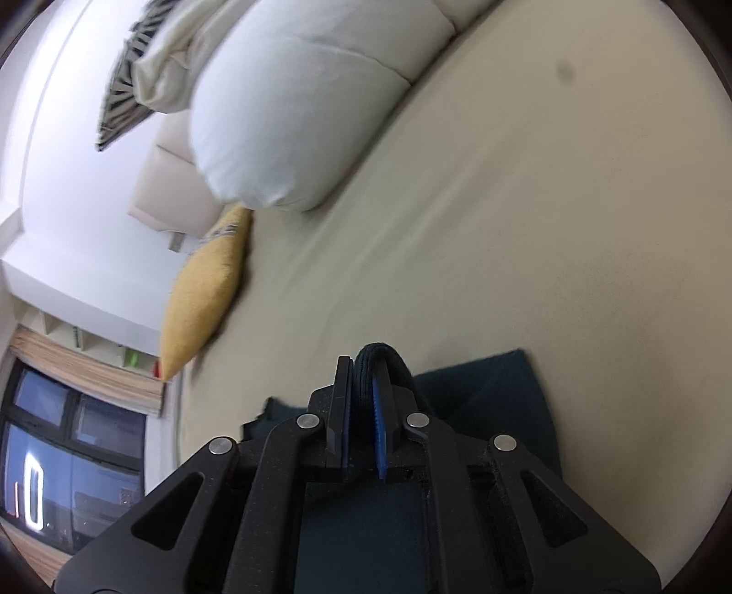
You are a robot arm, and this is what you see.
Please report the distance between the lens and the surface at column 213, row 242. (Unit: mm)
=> 641
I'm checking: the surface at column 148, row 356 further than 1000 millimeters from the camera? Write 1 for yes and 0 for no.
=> 1
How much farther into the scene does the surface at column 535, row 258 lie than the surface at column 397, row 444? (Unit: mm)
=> 57
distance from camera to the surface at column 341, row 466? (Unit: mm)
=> 63
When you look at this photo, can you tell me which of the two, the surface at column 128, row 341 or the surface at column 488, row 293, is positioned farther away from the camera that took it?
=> surface at column 128, row 341
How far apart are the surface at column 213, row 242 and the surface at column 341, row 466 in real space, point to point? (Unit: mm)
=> 703
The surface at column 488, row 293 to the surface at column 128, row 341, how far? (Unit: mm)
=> 2613
